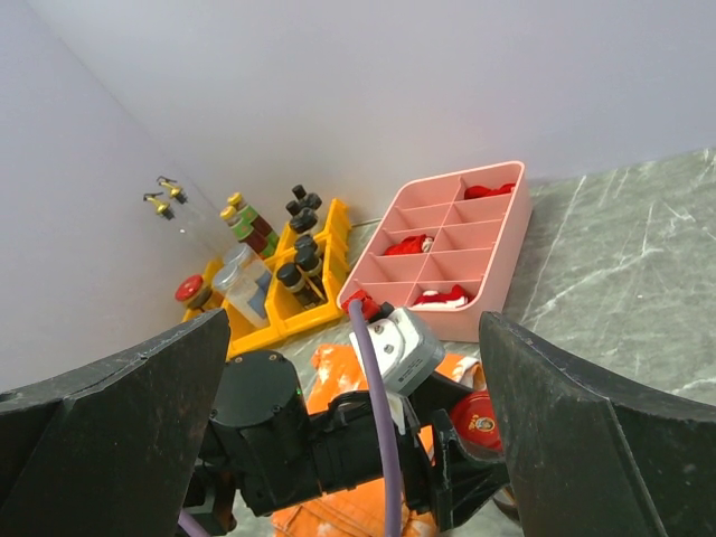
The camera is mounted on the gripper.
I need to know: is the spot at (176, 341) nearer the camera than the spot at (311, 113) is?
(1) Yes
(2) No
-> 1
Please report the distance between the lens and the spot at (95, 344).
(1) 1367 millimeters
(2) 519 millimeters
(3) 2219 millimeters
(4) 842 millimeters
-> 4
Please tell me the depth of the spot at (544, 205) as seen from the camera.
(1) 1135 millimeters
(2) 456 millimeters
(3) 719 millimeters
-> 3
I want to know how far the spot at (647, 229) is from the camera.
(1) 278 millimeters
(2) 582 millimeters
-> 2
Verify: the spot at (367, 493) has smaller depth from the camera than the spot at (175, 369).
(1) Yes
(2) No
-> 2
What distance separates the spot at (367, 493) from the spot at (544, 205)?
(1) 514 millimeters
(2) 326 millimeters
(3) 809 millimeters
(4) 207 millimeters
-> 1
